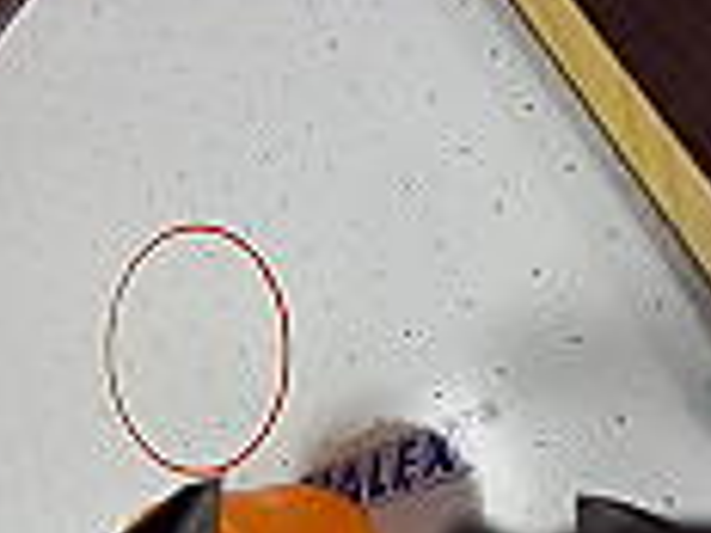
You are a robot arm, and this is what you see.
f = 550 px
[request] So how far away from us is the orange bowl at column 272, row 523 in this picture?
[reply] The orange bowl at column 272, row 523 sits about 16.6 centimeters away.
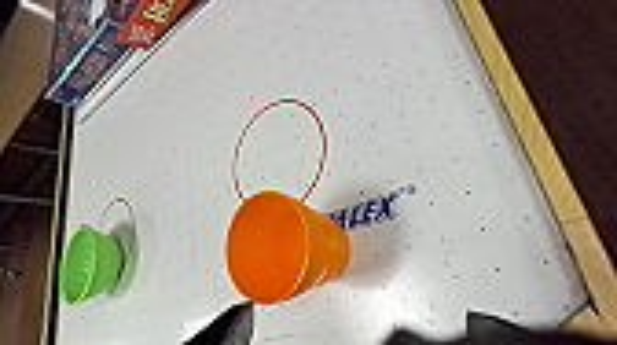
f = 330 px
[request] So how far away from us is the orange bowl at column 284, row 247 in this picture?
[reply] The orange bowl at column 284, row 247 sits about 27.9 centimeters away.
